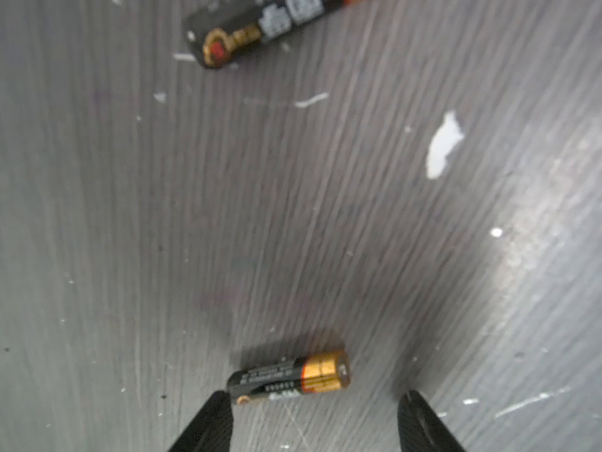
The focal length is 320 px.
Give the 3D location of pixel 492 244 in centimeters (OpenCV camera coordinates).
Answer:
(4.5, 0.4, 7.1)

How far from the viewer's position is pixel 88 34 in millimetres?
82

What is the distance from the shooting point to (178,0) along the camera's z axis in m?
0.072

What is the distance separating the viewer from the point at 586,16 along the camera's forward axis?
0.051 meters

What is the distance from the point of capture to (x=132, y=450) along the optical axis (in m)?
0.167

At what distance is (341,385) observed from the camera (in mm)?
91

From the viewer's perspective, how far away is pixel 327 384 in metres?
0.092

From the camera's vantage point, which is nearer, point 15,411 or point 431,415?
point 431,415

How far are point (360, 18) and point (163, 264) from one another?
0.287ft

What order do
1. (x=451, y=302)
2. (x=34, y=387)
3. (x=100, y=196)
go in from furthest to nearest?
(x=34, y=387)
(x=100, y=196)
(x=451, y=302)

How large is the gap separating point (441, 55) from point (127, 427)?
0.632ft

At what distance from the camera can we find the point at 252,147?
0.080 m

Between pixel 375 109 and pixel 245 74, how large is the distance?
0.031 metres

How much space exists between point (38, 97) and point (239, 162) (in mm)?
63

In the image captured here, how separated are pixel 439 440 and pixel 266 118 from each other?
0.079 m

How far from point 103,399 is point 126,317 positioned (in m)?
0.061

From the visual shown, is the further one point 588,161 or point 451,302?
point 451,302

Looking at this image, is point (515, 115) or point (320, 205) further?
point (320, 205)

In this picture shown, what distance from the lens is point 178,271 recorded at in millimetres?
105

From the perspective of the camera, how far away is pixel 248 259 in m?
0.095

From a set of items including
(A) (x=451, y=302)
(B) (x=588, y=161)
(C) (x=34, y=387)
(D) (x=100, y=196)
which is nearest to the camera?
(B) (x=588, y=161)

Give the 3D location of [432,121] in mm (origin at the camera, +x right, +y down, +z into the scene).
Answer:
(28, -21, 65)

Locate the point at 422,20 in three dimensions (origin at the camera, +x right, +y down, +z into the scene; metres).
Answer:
(0.023, -0.037, 0.059)
